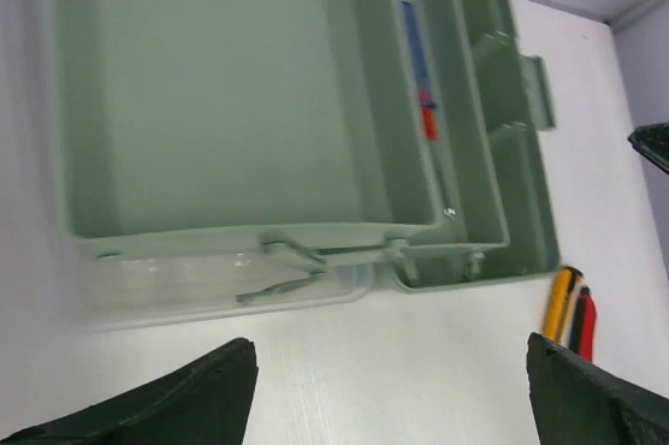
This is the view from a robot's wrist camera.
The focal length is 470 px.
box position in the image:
x=236, y=131
